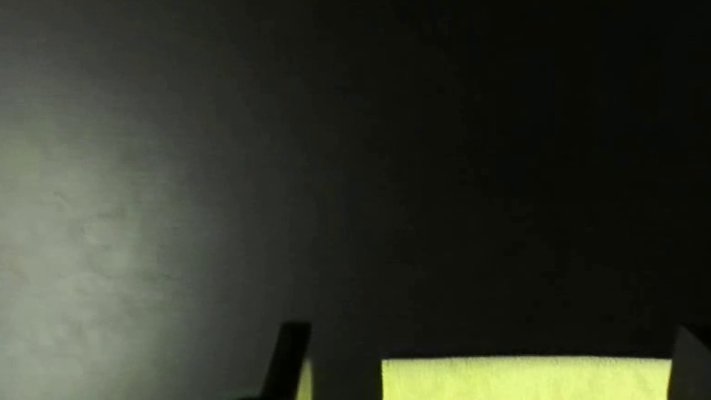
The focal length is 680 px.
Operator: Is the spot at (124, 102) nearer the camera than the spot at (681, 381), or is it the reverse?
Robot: spot at (681, 381)
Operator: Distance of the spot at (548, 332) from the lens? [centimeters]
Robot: 44
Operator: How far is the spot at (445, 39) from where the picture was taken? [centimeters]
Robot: 42
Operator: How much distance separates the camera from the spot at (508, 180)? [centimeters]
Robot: 43
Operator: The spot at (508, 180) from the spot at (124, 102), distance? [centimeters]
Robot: 26
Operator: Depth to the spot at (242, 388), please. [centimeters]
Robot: 47
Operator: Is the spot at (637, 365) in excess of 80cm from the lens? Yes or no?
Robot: No.
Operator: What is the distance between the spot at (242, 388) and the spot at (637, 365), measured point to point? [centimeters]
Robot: 27
